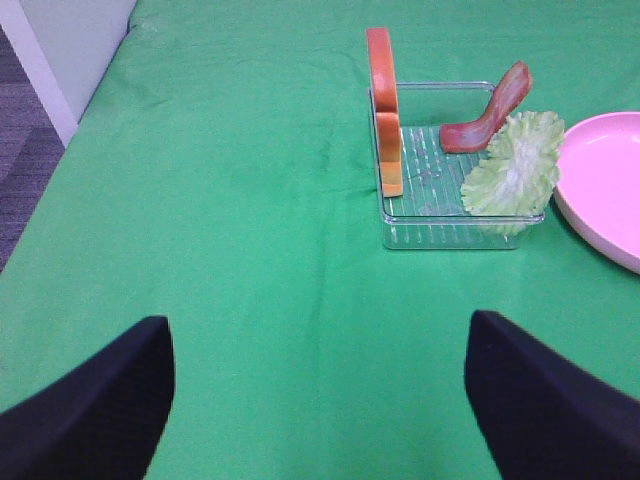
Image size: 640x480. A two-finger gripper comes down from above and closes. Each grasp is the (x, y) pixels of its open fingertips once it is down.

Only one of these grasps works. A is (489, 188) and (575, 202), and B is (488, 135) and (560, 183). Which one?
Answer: A

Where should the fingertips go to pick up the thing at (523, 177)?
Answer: [[480, 149], [565, 167]]

